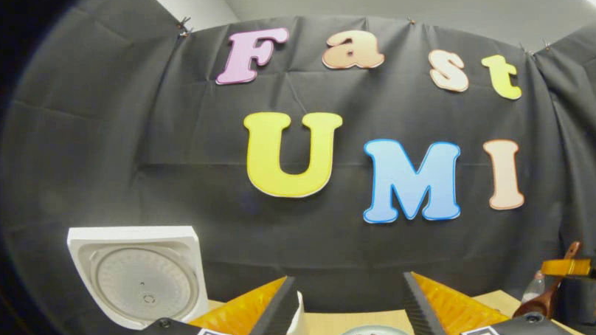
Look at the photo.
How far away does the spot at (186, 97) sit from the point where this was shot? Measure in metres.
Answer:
0.922 m
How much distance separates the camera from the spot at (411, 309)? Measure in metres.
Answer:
0.100 m
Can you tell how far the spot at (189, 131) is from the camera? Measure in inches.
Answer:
34.9 in
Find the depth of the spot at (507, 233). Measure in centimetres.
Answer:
60.3 cm
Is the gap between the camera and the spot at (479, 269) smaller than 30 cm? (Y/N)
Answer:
N
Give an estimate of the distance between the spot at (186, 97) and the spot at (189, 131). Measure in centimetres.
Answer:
19.2 cm
